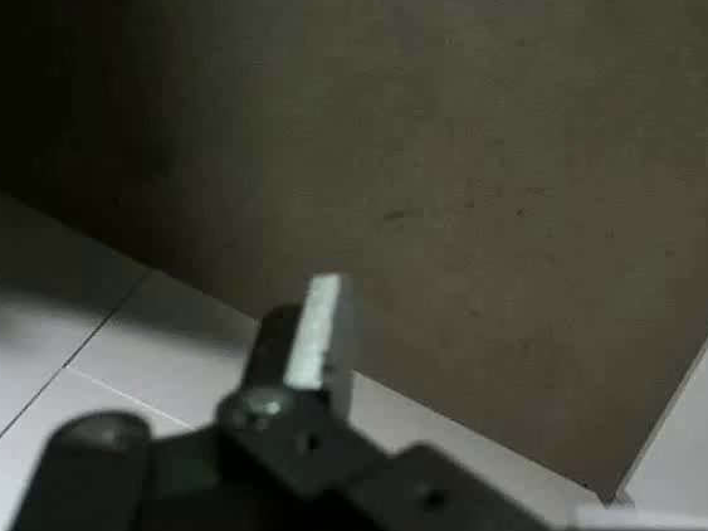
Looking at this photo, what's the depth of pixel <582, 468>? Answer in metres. 1.34 m.
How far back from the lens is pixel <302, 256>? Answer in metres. 1.27 m.
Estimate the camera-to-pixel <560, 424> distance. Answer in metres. 1.32 m.
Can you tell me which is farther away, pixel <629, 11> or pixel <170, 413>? Pixel <629, 11>.
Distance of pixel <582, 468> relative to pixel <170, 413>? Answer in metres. 0.72 m.
